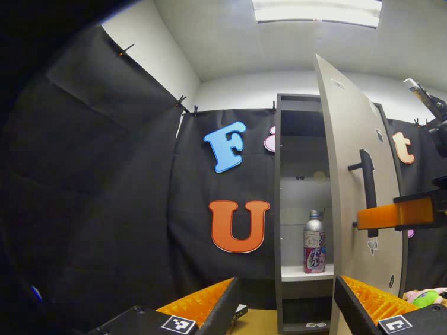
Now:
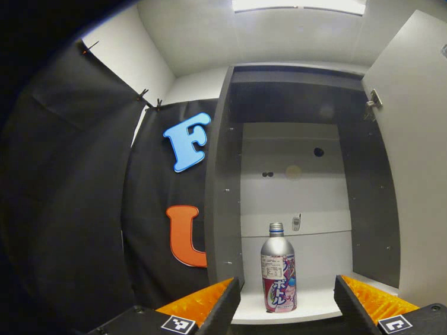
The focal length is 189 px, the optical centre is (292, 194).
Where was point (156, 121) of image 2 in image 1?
[194, 126]
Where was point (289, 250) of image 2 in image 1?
[322, 228]
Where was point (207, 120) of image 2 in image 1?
[243, 129]
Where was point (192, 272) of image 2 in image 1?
[231, 257]
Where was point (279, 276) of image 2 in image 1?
[316, 245]
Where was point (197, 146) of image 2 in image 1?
[235, 151]
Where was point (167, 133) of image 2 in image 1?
[206, 138]
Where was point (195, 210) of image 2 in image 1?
[235, 205]
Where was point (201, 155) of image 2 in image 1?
[239, 158]
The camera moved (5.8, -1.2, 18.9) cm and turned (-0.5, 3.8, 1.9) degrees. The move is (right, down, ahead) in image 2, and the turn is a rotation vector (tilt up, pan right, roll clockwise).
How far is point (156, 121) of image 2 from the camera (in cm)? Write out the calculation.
Match in image 1: (194, 126)
Lens distortion: too large to triangulate
Estimated depth ~ 80.3 cm
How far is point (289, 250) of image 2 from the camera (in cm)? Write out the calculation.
Match in image 1: (322, 228)
Lens distortion: too large to triangulate
Estimated depth ~ 32.0 cm
